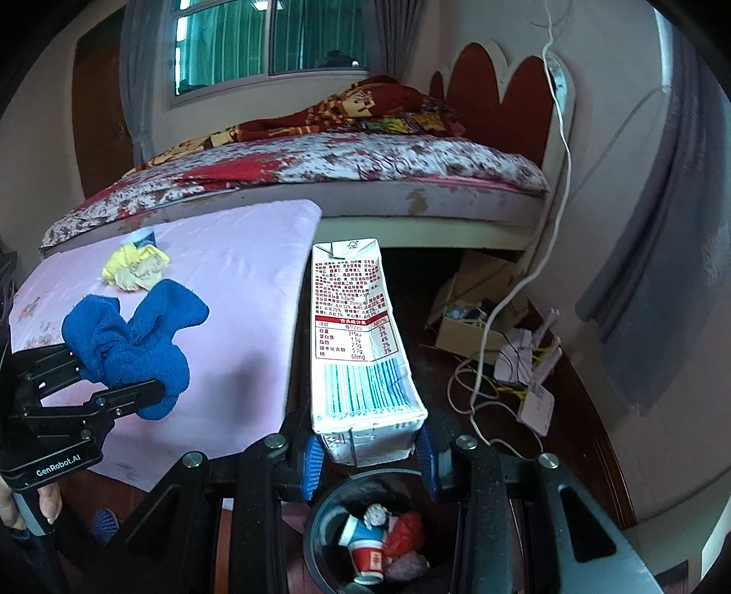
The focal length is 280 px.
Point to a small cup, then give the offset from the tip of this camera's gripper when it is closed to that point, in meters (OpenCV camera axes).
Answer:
(142, 238), offset (-0.430, -0.182, 0.260)

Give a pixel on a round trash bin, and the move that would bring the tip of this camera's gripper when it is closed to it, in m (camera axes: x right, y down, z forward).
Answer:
[319, 540], offset (-0.073, 0.293, 0.181)

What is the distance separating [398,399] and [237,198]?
0.698 m

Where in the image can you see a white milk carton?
[361, 342]

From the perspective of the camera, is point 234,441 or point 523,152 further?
point 523,152

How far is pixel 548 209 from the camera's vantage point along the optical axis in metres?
0.711

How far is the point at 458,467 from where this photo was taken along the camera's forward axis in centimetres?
7.1

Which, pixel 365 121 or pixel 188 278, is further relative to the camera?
pixel 365 121

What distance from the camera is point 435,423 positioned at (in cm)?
8.6

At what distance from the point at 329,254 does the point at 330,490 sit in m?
0.335

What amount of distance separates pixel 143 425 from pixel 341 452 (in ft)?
0.797

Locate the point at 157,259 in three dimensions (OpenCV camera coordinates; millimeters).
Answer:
(-347, -93, 360)

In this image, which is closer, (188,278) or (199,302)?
(199,302)

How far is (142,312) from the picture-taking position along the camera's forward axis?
5.19 inches

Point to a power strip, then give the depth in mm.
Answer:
(534, 403), 643 mm

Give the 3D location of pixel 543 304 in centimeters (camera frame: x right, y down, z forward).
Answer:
(60.6, -4.0, 83.6)

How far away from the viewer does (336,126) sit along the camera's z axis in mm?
1200

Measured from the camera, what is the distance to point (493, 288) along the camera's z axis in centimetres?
91.7

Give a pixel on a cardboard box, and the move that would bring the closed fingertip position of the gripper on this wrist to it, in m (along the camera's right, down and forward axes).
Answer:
[466, 329], offset (0.280, 0.002, 0.641)

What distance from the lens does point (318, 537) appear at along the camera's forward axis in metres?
0.304

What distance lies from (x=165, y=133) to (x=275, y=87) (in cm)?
94.4

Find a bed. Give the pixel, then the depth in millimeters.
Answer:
(319, 169), 605 millimeters

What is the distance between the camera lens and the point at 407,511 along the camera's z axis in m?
0.436
